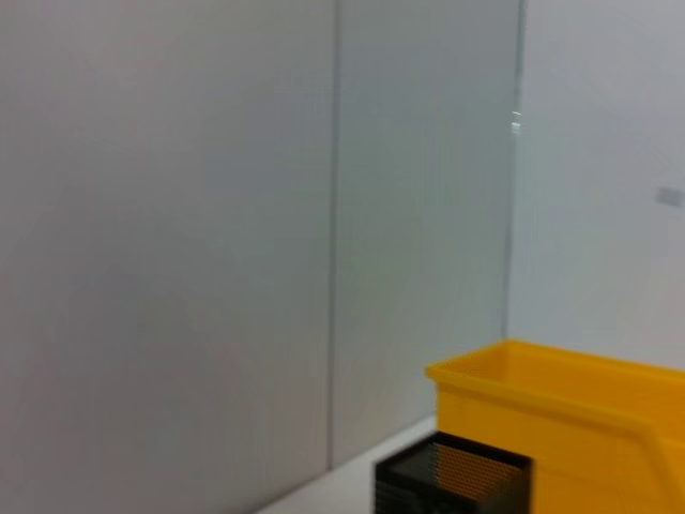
Operator: How far is it from the surface at (92, 303) over to the surface at (58, 165)? A rough figure will do.
Robot: ~92 millimeters
Operator: Say the depth of the surface at (361, 449). A rough figure will do.
Robot: ~679 millimeters
Operator: Estimate how far from the lens the surface at (78, 48) is. A rough figure will do.
Robot: ~410 millimeters
Operator: How far is the surface at (316, 390) located from the surface at (495, 88)? A rough figure will do.
Robot: ~479 millimeters
Operator: distance camera the surface at (316, 390)
A rough figure will do.
Robot: ~619 millimeters
Operator: Where along the depth axis is the surface at (92, 303), counting from the camera? A rough figure will do.
Robot: ~434 millimeters
Operator: Given the surface at (495, 88) and the surface at (58, 165), return the one farther from the camera.
Robot: The surface at (495, 88)
